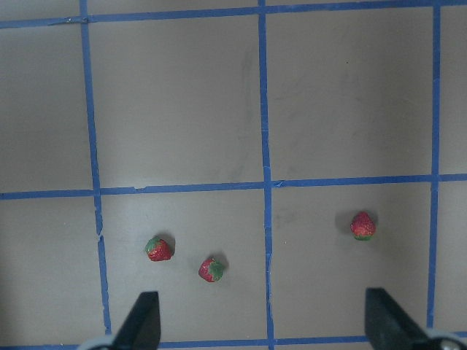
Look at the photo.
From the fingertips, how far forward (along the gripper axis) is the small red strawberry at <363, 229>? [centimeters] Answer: 29.7
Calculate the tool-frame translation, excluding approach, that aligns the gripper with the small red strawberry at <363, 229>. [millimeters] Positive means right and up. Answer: 160, -45
